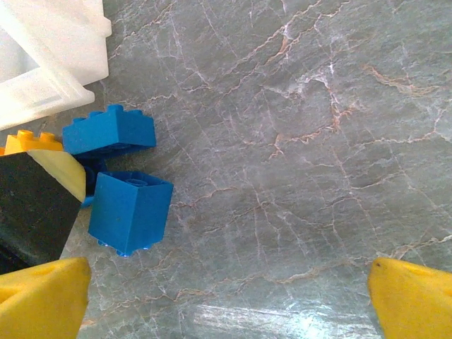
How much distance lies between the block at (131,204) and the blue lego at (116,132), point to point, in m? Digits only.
0.041
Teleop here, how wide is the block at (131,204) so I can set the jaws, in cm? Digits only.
4.3
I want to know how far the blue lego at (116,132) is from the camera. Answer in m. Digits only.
0.153
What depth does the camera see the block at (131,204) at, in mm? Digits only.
148
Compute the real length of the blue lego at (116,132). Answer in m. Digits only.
0.057
